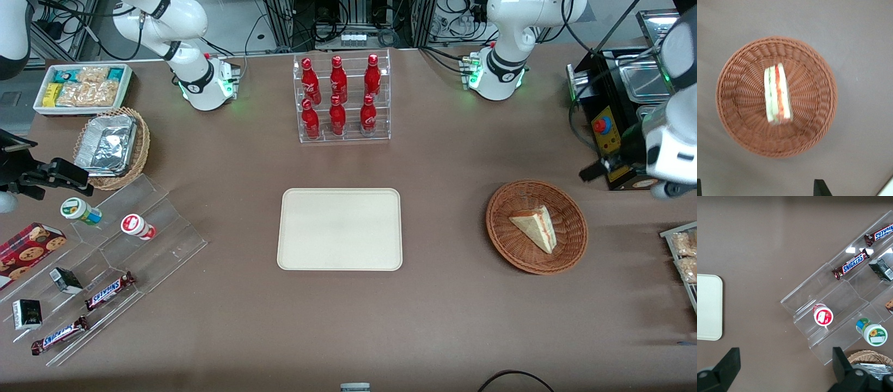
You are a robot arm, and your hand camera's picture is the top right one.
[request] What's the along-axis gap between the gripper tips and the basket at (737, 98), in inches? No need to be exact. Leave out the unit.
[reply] 14
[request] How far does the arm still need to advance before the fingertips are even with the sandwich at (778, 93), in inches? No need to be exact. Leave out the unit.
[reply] 10
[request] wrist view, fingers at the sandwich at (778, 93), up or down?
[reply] up
